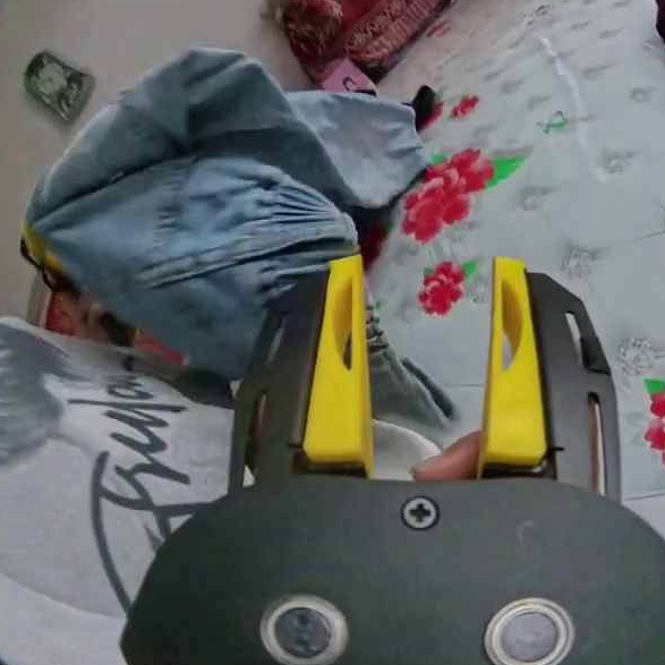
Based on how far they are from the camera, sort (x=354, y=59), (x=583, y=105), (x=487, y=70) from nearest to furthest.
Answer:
(x=583, y=105) → (x=487, y=70) → (x=354, y=59)

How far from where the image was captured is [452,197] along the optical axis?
0.426 meters

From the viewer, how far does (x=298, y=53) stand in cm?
124.1

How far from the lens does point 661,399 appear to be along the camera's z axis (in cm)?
15.0

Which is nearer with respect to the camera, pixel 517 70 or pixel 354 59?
pixel 517 70

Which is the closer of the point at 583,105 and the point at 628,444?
the point at 628,444

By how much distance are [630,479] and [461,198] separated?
0.403 metres

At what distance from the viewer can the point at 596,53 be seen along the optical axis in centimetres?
24.4

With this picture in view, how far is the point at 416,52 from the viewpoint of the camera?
0.933 meters

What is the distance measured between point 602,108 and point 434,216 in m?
0.295

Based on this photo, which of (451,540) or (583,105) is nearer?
(451,540)

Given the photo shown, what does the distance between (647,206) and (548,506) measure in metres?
0.317

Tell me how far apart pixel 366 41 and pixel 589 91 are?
4.001 feet

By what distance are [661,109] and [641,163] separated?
0.308ft

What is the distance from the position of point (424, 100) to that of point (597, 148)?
1.717ft

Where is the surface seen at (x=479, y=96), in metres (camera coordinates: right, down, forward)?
(0.278, -0.462, 0.467)

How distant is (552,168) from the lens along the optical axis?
0.286 meters

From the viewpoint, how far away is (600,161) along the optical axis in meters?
0.230

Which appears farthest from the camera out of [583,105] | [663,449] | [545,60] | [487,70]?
[487,70]

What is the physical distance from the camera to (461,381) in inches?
12.23

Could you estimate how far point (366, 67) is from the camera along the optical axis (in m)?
1.083

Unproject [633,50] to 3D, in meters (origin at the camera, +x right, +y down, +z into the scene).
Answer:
(0.415, -0.387, 0.186)

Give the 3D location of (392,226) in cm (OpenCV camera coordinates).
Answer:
(10.4, -18.8, 53.8)
